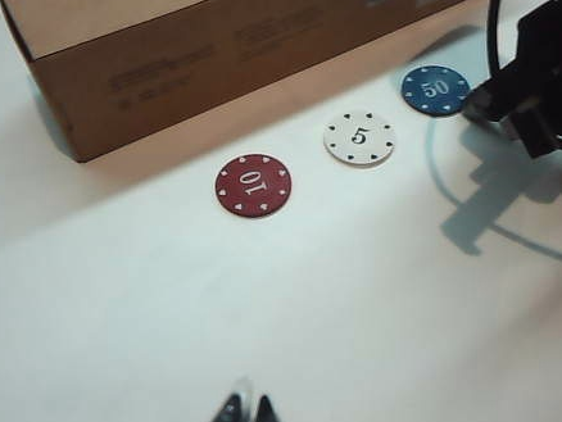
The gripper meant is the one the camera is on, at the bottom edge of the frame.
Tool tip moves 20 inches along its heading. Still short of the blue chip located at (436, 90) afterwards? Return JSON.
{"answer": false}
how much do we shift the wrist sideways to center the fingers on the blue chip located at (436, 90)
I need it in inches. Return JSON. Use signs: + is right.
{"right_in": 3.2}
